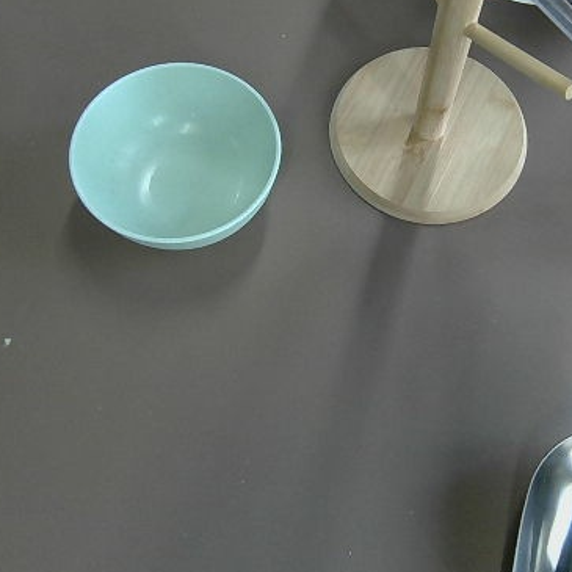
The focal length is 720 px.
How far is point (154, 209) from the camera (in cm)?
50.0
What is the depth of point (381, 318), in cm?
49.6
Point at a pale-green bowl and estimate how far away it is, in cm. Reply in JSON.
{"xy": [174, 154], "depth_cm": 51.7}
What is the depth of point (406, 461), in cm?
46.0
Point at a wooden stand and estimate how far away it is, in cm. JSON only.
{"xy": [428, 137], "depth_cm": 53.5}
